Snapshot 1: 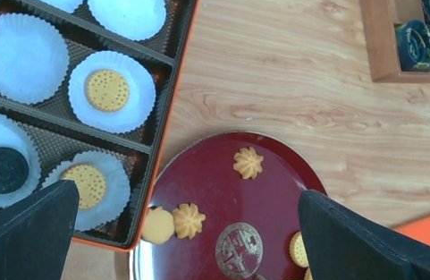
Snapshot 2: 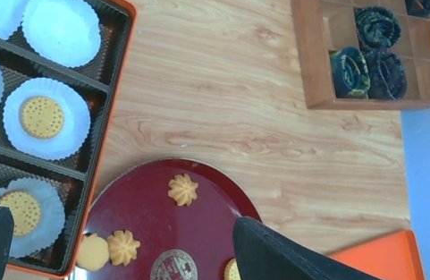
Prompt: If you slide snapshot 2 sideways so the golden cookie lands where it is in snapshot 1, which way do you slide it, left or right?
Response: right

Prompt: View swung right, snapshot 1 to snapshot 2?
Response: yes

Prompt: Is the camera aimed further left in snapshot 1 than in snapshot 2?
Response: yes

